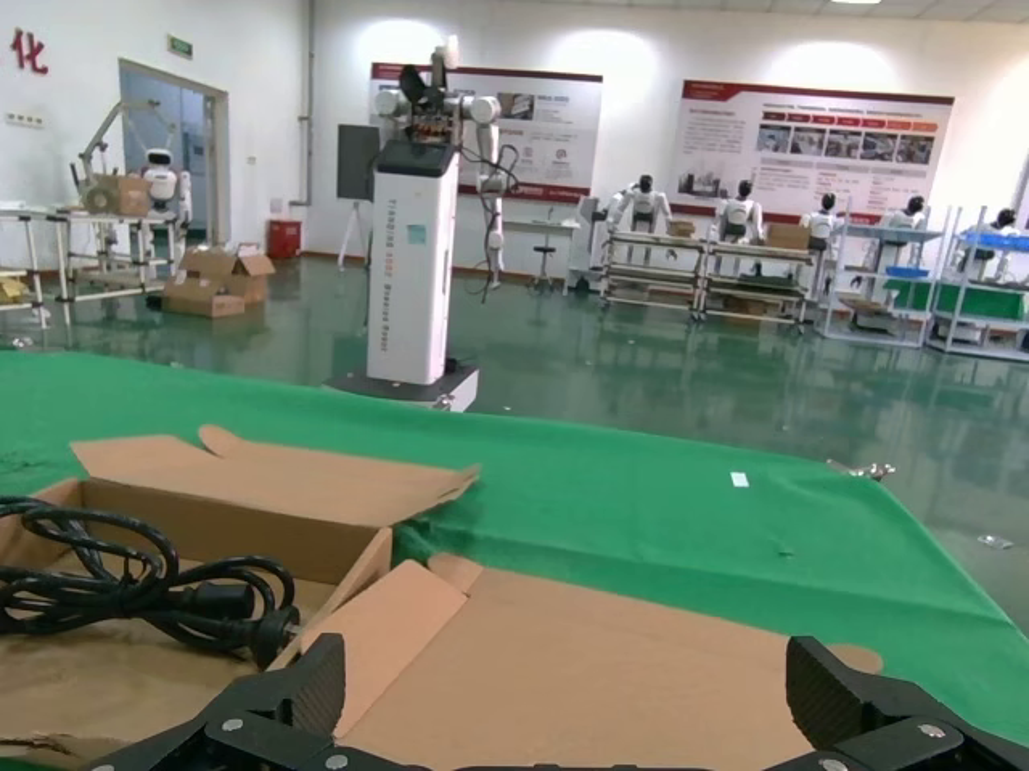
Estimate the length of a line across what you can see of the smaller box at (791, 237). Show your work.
Real span ≈ 34.3 cm
Edges: (768, 234), (807, 239)
Apparent span = sqrt((807 - 768)^2 + (239 - 234)^2) = 39 px
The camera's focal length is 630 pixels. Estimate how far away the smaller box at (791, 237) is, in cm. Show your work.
Distance = focal length * real span / apparent span = 630 * 34.3 / 39 = 554.1 cm
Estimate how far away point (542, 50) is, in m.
6.132
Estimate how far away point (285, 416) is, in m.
0.791
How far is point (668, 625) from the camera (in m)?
0.425
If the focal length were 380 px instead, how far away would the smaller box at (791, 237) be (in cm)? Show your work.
Distance = focal length * real span / apparent span = 380 * 34.3 / 39 = 334.2 cm
